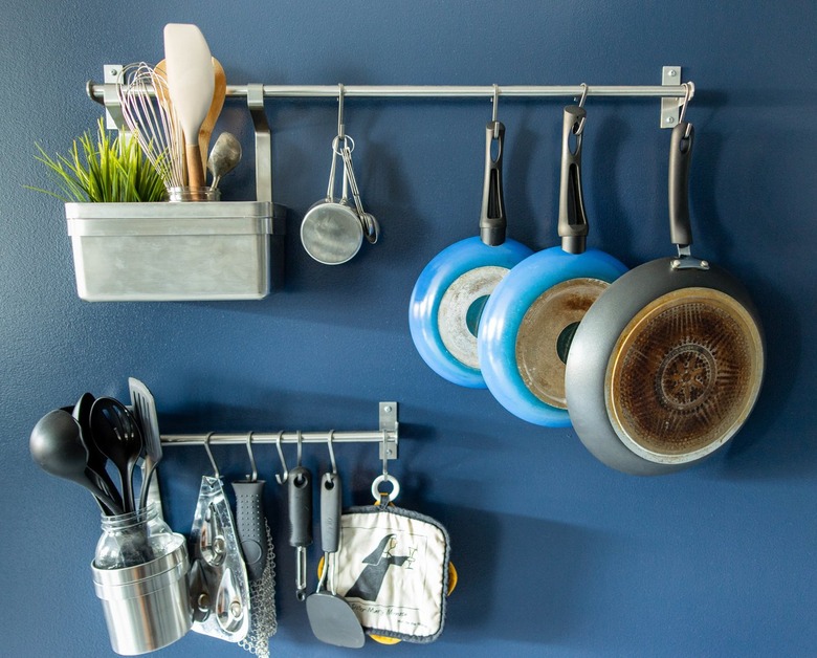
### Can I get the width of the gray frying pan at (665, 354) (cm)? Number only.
24.8

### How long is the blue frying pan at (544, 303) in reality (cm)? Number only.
41.6

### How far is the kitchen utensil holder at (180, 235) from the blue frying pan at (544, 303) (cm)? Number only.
48.0

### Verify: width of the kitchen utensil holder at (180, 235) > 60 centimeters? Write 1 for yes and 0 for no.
0

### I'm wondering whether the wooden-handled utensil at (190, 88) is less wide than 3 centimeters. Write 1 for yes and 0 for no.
0

